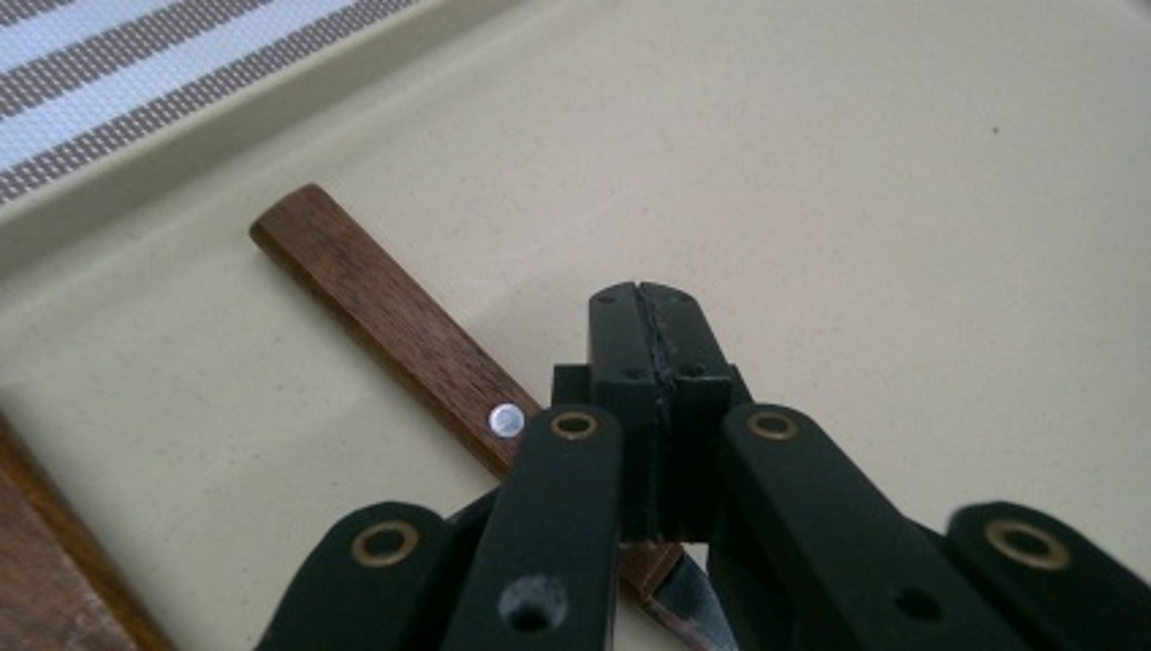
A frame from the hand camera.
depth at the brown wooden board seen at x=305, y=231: 11.4cm
